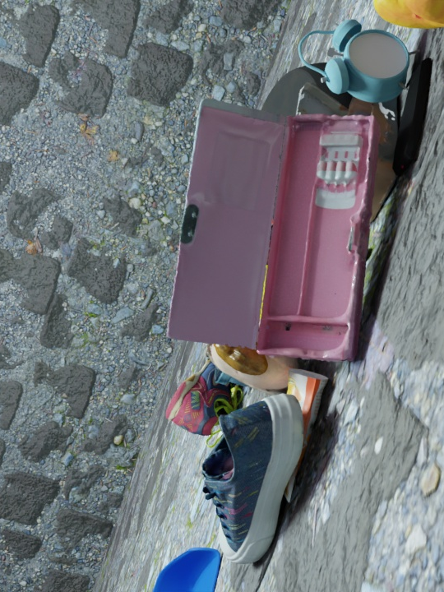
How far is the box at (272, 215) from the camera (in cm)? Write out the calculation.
Opposite edges: (292, 115), (265, 354)
True span ≈ 22.3 cm
Apparent span = √((292 - 265)² + (354 - 115)²) = 241 px
Focal length ≈ 750 px
Depth = focal length · true span / apparent span = 750 · 22.3 / 241 = 69.4 cm
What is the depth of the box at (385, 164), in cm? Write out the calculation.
Opposite edges: (304, 83), (386, 198)
True span ≈ 15.1 cm
Apparent span = √((386 - 304)² + (198 - 83)²) = 141 px
Depth = focal length · true span / apparent span = 750 · 15.1 / 141 = 80.3 cm
